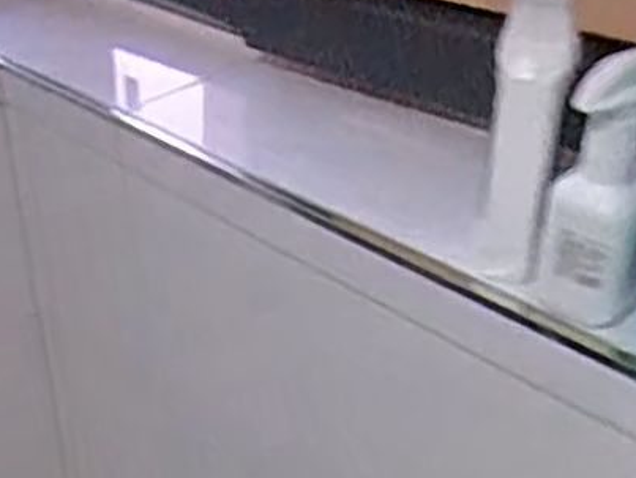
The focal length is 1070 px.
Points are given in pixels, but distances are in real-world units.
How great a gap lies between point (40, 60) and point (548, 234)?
768 mm

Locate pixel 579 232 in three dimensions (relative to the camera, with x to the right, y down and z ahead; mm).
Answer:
(165, -4, 713)

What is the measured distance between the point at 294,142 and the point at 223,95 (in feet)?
0.31

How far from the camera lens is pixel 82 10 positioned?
1.25 m

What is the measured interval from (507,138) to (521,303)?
0.12m

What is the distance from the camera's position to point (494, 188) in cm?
76.5

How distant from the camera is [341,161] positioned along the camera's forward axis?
1.13m

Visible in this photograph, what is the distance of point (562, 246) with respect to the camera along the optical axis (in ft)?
2.33

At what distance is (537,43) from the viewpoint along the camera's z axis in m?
0.70

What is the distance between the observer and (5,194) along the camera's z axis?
1.21 metres

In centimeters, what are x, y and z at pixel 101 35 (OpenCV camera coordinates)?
(-26.1, -24.7, 126.5)

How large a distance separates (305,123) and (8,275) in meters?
0.42

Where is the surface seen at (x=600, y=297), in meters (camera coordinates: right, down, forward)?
(0.180, 0.037, 0.724)

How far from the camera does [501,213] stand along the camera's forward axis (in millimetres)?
771

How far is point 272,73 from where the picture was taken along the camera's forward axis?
1.12 meters

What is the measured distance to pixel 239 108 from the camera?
1.16 m

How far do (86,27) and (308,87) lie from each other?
32.3 cm
